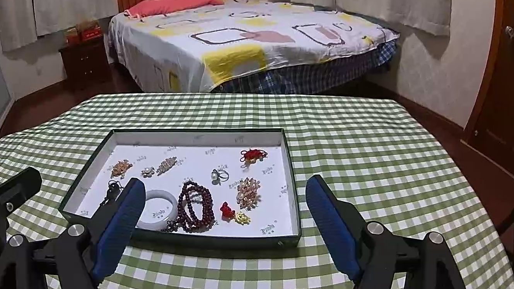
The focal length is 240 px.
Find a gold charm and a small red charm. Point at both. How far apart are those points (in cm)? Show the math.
Gold charm: pixel (169, 162), depth ≈ 39.5 cm
Small red charm: pixel (230, 214), depth ≈ 29.2 cm
Offset across the image ≈ 11.3 cm
Depth offset = 39.5 − 29.2 = 10.3 cm
Distance = √(offset across the image² + depth offset²) = √(11.3² + 10.3²) = 15.3 cm
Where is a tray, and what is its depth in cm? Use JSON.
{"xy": [200, 151], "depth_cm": 41.8}
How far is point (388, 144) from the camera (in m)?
0.390
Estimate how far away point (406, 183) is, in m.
0.300
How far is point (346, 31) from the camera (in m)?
1.130
